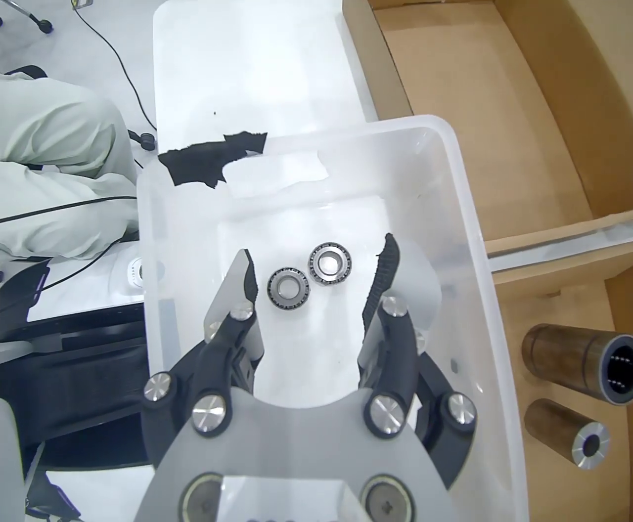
To pick up the bearing, how wide is it across?
A: 37 mm B: 97 mm C: 60 mm D: 158 mm
A
When you look at this picture and think about how far things are from the camera, which would you say is nearer, the bin or the smooth white table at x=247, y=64?
A: the smooth white table B: the bin
B
